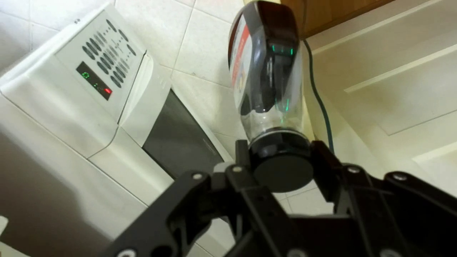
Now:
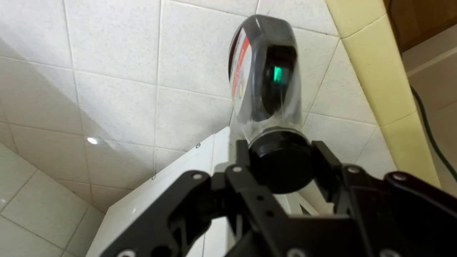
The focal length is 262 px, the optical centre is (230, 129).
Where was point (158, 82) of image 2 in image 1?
out of view
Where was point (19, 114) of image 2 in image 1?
out of view
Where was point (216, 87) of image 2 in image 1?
out of view
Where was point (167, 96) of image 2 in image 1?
out of view
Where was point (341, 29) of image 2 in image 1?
out of view
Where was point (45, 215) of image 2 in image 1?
out of view
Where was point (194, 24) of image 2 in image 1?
out of view
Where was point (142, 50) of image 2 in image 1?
out of view
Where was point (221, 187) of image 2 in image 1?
on the gripper
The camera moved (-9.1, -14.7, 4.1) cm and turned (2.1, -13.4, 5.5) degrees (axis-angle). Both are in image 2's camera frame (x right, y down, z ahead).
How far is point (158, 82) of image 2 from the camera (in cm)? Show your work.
In image 1: out of view, so can't triangulate
Depth by eye ≈ 35.0 cm
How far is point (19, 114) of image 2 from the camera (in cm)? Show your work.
In image 1: out of view, so can't triangulate
Depth by eye ≈ 38.3 cm
